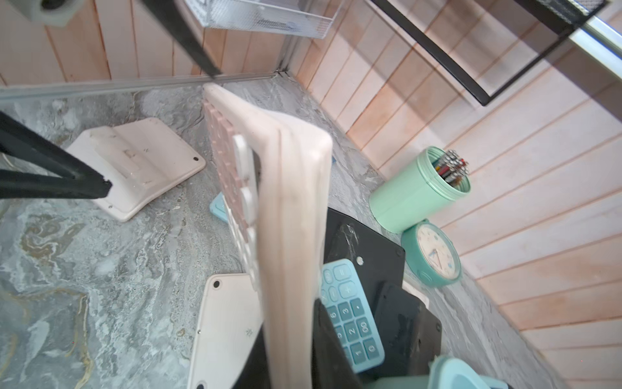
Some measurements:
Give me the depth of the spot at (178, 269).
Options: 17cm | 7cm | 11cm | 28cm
28cm
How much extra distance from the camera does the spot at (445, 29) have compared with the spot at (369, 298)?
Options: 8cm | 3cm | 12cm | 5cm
12cm
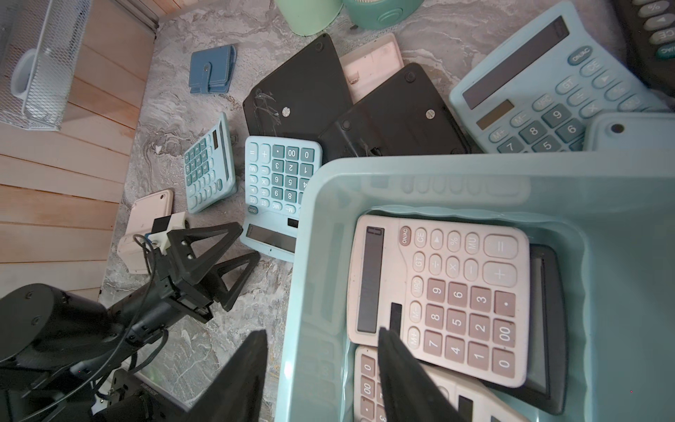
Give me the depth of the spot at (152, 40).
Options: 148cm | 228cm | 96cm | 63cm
63cm
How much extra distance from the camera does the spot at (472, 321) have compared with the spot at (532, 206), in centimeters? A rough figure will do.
3cm
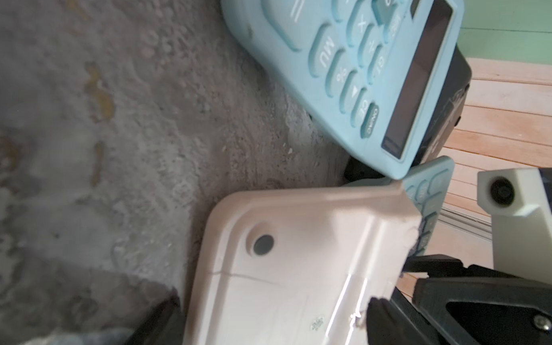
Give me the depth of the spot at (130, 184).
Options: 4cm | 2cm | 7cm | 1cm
7cm
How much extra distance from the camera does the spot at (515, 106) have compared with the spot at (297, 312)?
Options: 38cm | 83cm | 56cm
38cm
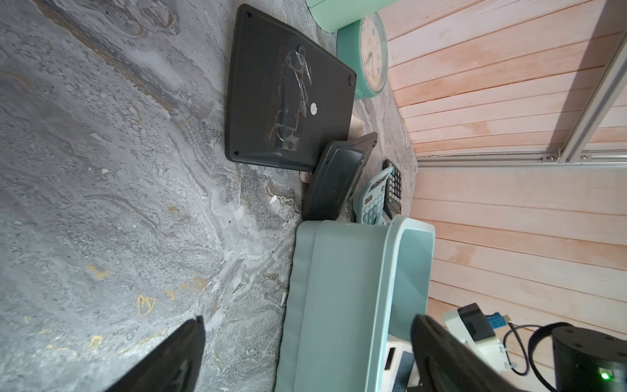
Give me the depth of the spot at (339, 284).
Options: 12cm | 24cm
24cm
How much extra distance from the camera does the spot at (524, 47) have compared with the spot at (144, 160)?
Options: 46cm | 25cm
25cm
